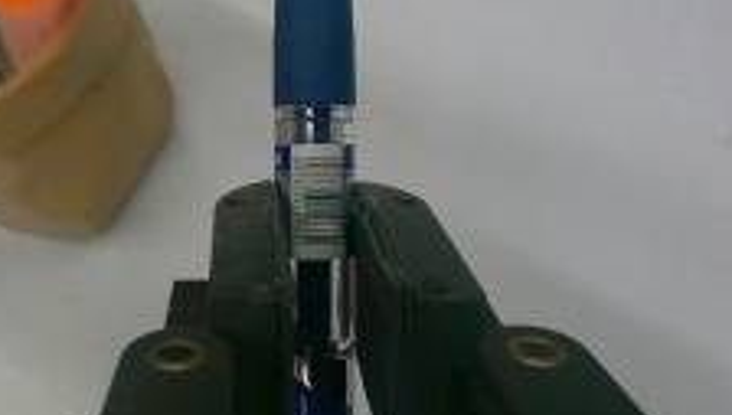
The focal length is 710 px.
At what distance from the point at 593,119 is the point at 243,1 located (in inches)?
4.43

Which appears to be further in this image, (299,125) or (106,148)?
(106,148)

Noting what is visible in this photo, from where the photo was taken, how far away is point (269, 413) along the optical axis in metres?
0.074

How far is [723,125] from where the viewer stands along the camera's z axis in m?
0.215

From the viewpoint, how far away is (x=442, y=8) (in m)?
0.228

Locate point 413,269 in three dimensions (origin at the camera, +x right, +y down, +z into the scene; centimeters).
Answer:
(0.5, 0.7, 8.0)

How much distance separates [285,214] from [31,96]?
0.075 metres

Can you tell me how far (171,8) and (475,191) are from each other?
11.4cm

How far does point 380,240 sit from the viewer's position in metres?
0.087

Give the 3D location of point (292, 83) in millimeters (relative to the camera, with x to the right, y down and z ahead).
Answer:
(-9, -15, 84)

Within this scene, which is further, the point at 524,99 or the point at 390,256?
the point at 524,99

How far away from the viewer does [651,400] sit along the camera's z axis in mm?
187

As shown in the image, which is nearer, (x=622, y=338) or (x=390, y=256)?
(x=390, y=256)

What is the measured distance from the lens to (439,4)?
0.749 feet

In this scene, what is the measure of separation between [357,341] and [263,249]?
1.9 centimetres

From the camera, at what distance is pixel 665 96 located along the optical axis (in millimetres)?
218

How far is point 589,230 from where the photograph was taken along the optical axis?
0.664 ft
